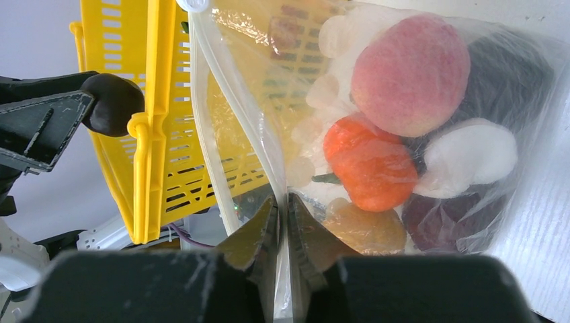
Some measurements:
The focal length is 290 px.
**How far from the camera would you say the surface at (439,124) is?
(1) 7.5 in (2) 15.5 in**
(1)

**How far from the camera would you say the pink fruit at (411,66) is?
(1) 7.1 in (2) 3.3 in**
(1)

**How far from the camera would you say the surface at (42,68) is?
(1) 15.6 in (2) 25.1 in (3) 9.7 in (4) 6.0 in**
(2)

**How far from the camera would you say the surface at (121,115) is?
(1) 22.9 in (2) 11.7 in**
(2)

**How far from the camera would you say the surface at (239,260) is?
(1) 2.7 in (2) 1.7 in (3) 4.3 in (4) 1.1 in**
(1)

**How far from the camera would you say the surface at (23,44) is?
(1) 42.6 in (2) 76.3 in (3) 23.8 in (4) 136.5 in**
(3)

